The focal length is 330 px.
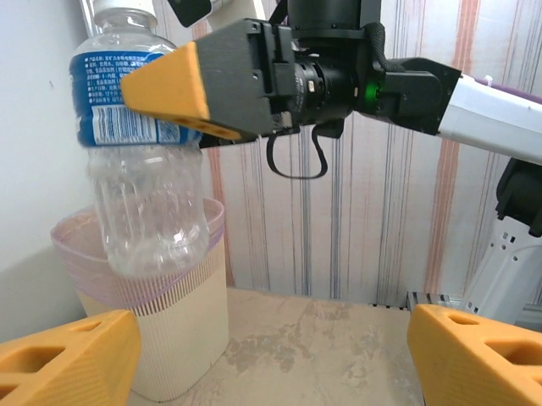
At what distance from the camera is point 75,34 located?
782 millimetres

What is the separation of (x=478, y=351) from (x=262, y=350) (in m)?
0.661

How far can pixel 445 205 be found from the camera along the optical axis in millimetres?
705

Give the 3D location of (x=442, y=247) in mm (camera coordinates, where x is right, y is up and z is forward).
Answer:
(395, -105, 741)

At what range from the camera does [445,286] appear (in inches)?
30.46

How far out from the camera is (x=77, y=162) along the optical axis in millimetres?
815

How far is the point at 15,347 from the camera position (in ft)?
0.232

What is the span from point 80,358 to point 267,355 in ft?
2.115

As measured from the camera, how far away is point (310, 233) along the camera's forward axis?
2.693 feet

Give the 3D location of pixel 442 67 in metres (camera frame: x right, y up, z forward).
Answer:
(0.144, 0.110, 0.270)

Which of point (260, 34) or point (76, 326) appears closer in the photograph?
point (76, 326)

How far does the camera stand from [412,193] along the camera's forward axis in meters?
0.716

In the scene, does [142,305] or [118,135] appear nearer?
[118,135]

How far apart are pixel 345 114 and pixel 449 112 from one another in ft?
0.306

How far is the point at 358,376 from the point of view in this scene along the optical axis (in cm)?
59.3

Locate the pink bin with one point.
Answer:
(178, 330)

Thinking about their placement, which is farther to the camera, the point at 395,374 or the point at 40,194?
the point at 40,194

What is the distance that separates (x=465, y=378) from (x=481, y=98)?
30.4 cm
